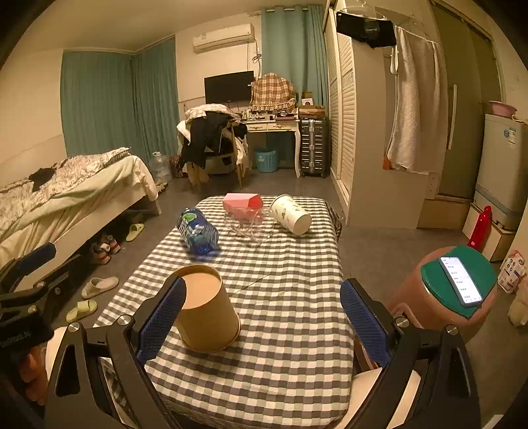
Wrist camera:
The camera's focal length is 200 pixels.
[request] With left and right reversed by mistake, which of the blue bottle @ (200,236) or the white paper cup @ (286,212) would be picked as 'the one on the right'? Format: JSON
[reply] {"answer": "the blue bottle"}
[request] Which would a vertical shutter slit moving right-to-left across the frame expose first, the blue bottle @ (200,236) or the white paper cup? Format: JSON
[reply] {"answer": "the white paper cup"}
